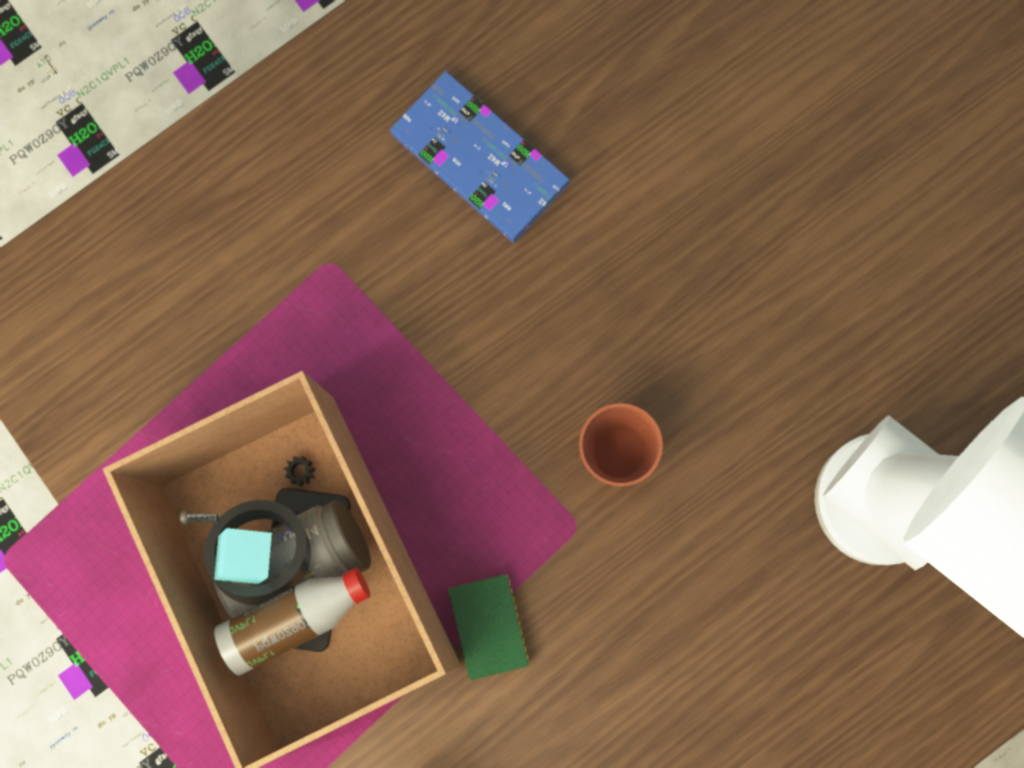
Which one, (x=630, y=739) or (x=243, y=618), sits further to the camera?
(x=630, y=739)

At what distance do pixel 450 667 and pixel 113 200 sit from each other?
611mm

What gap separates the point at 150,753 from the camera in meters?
2.105

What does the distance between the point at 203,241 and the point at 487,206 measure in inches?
11.80

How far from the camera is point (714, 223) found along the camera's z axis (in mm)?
1515

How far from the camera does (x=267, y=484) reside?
4.896 feet

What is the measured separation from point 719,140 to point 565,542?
0.444 m

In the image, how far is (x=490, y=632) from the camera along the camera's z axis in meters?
1.439

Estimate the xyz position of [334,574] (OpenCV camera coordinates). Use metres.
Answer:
(-0.168, 0.180, 1.395)

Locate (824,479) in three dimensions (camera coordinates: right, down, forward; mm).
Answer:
(304, 93, 1437)

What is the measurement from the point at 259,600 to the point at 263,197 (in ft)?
1.434

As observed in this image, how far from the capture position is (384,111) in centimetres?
154.9

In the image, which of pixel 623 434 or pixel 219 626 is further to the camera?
pixel 623 434

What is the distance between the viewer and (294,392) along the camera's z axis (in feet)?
4.529

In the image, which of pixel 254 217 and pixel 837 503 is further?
pixel 254 217

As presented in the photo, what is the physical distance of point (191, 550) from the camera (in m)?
1.486

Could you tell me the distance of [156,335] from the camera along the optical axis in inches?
60.03
